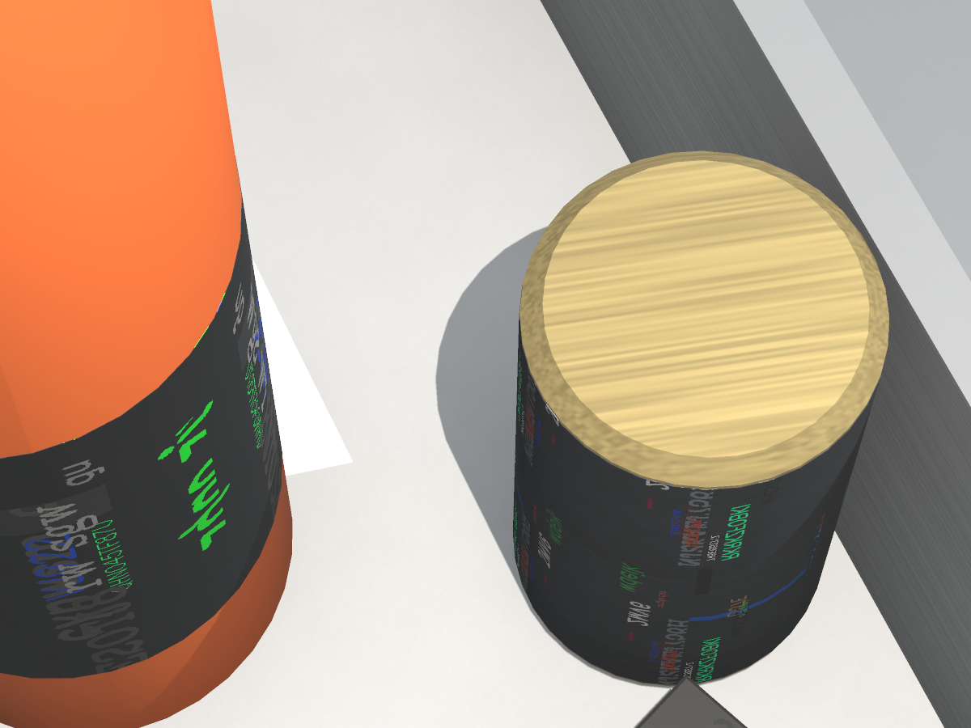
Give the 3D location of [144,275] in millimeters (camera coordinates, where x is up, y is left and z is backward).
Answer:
(13, 52, -471)

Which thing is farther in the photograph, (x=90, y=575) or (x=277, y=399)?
(x=277, y=399)

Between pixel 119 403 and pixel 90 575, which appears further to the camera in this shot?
pixel 90 575

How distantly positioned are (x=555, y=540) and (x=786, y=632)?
0.229 ft

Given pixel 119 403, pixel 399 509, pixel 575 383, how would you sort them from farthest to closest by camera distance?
pixel 399 509 → pixel 575 383 → pixel 119 403

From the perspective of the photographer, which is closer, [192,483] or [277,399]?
[192,483]

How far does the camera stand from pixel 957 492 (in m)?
0.571

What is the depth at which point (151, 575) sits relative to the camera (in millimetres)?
572

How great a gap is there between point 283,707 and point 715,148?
147mm

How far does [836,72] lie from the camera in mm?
570

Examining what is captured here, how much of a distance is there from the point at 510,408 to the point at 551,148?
6.4 centimetres

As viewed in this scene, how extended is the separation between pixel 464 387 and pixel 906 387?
0.131 meters

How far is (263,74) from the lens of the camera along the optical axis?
2.317 ft

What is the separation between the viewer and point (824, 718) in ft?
2.117

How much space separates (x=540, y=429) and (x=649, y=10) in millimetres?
113

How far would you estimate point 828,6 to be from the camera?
2.330 ft

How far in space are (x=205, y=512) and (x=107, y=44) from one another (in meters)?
0.155

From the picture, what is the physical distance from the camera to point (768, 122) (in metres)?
0.587

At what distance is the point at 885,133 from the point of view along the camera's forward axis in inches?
27.44

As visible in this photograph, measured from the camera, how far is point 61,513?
1.732 ft

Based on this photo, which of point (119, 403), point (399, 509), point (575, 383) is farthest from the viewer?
point (399, 509)

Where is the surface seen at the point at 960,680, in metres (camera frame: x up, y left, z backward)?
(-0.063, -0.095, -0.619)

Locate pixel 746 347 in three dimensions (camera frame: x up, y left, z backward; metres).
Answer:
(0.003, -0.046, -0.546)
